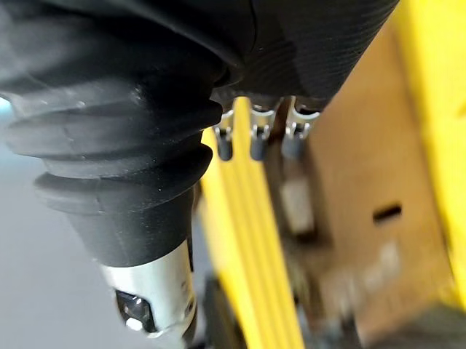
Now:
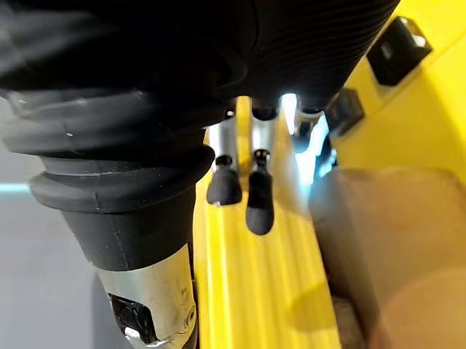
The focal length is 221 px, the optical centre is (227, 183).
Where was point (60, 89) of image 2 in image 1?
on the gripper
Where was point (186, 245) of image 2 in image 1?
on the gripper
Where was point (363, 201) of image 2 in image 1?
hidden
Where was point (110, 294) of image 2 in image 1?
on the gripper
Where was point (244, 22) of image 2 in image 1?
on the gripper
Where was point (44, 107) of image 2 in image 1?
on the gripper
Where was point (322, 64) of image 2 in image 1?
on the gripper
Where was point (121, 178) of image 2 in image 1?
on the gripper
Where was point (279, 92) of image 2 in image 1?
on the gripper
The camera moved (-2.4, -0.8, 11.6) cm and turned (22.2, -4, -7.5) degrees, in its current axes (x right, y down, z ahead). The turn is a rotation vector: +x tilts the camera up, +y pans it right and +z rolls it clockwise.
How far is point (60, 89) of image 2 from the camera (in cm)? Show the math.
In image 1: it moves with the camera, so can't triangulate
Depth by eye ≈ 4.5 cm
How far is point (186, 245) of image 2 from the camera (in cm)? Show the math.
In image 1: it moves with the camera, so can't triangulate
Depth by eye ≈ 8.6 cm
